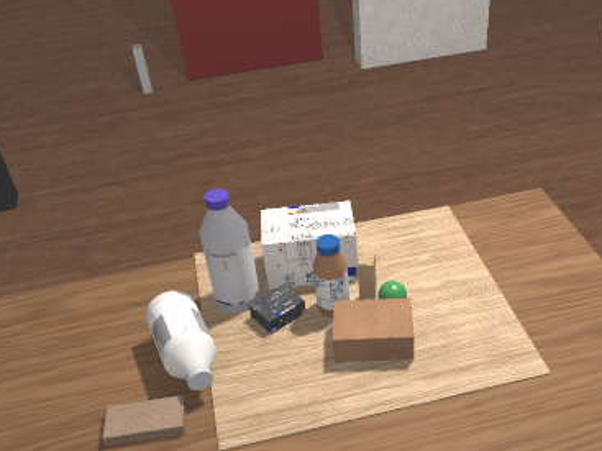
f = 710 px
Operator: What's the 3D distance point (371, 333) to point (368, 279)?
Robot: About 3.6 in
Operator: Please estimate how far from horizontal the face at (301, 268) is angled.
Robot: About 90 deg
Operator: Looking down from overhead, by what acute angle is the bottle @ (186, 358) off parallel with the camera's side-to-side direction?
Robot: About 68 deg
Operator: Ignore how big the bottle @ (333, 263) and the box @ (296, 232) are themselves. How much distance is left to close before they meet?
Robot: About 1.0 in
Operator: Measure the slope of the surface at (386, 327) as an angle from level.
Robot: About 0 deg
